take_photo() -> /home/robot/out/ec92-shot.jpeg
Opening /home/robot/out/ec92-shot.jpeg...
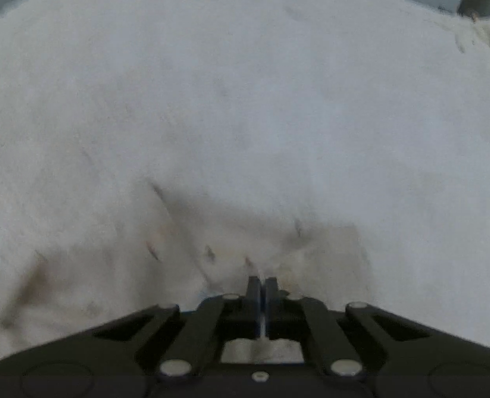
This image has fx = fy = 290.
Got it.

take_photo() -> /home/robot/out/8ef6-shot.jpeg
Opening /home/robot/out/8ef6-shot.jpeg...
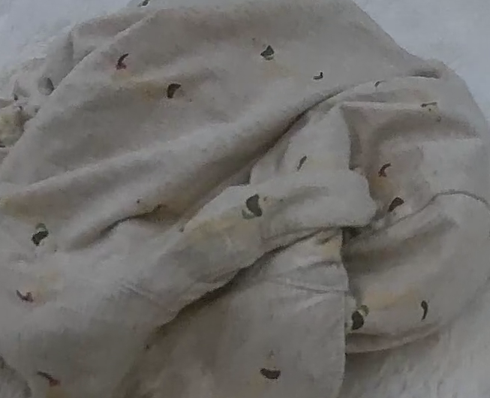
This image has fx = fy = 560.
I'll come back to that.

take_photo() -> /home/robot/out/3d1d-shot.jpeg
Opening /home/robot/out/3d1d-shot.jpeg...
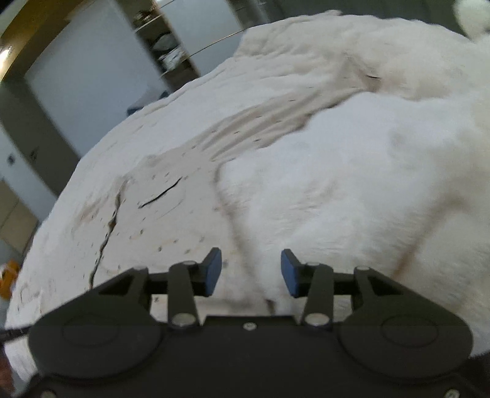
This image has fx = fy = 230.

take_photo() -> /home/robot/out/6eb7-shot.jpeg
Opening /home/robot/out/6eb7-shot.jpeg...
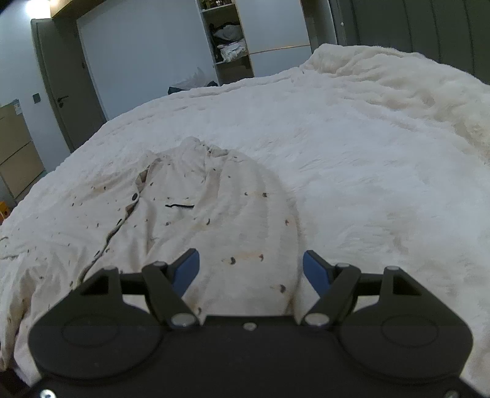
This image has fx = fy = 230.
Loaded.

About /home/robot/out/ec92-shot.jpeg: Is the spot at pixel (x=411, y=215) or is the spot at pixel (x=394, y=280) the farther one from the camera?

The spot at pixel (x=411, y=215)

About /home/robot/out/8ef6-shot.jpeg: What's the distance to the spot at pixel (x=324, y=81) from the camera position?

Roughly 27.0cm

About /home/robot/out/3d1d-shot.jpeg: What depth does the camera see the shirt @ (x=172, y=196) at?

Roughly 37.2cm

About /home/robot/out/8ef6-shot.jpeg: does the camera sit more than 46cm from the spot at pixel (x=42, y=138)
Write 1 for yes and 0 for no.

0

